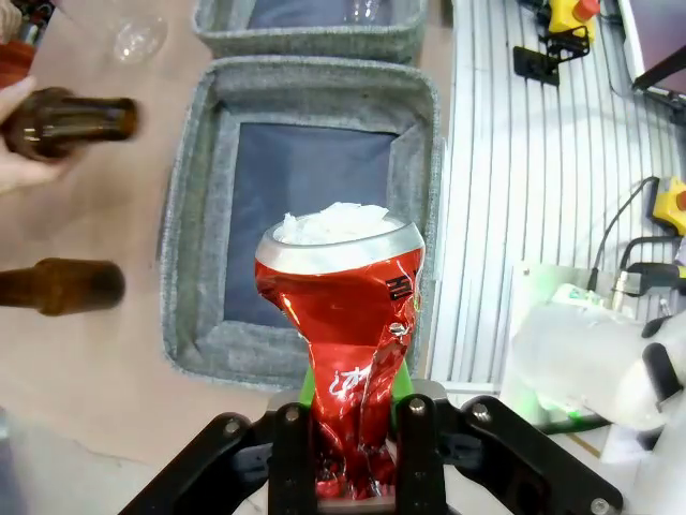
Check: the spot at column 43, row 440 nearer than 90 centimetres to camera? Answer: yes
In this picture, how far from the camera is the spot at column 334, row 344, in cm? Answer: 11.2 centimetres
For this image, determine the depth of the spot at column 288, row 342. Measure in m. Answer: 0.370 metres
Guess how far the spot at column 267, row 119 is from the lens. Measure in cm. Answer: 38.2 centimetres
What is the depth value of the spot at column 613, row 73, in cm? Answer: 52.5 centimetres
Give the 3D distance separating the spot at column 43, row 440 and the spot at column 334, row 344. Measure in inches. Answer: 21.4 inches
